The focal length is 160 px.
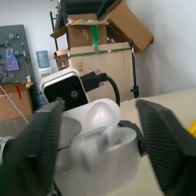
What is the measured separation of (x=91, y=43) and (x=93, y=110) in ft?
3.355

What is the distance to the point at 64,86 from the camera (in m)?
0.161

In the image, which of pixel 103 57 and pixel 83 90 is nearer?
pixel 83 90

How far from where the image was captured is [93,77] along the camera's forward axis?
0.188 m

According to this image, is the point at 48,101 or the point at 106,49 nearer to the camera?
the point at 48,101

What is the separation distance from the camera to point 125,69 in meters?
1.150

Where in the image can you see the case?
(99, 153)

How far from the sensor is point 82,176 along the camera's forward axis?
9.6 centimetres

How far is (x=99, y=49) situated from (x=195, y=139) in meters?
1.069

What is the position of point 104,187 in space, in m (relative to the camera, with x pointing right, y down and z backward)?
(0.004, 0.056, -0.100)

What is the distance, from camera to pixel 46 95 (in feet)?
0.534

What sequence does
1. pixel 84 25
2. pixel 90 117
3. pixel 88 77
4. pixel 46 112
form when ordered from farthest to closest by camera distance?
1. pixel 84 25
2. pixel 88 77
3. pixel 90 117
4. pixel 46 112

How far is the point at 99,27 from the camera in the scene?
3.519 feet

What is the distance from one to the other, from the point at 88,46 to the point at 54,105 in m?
1.070

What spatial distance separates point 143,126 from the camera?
9.0cm

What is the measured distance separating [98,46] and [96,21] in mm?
151

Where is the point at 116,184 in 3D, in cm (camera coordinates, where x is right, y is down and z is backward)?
(1.2, 5.5, -10.1)

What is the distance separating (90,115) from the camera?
135 mm
